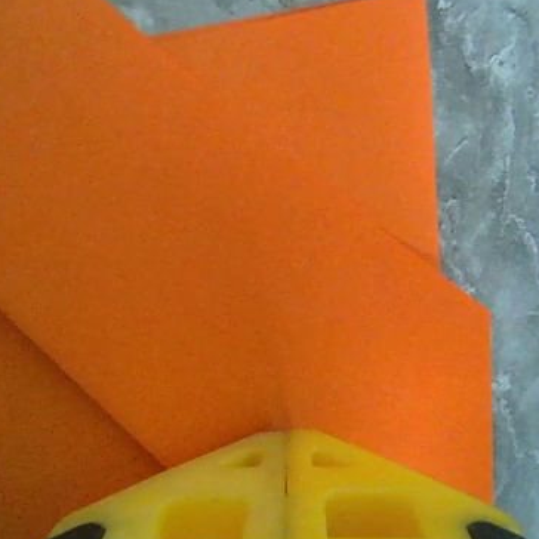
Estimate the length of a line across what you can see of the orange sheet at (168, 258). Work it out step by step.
Actual size ≈ 3.7 cm
Edge pixels: (64, 369), (276, 144)
Size in pixels = √((276 - 64)² + (369 - 144)²) = 309 px
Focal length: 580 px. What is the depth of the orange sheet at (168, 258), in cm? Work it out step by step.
Distance = focal length × actual size / size in pixels = 580 × 3.7 / 309 = 6.9 cm
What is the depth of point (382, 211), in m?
0.089
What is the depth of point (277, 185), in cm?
7.6
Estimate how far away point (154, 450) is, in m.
0.077
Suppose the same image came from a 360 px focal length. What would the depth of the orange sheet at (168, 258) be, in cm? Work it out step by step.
Distance = focal length × actual size / size in pixels = 360 × 3.7 / 309 = 4.3 cm
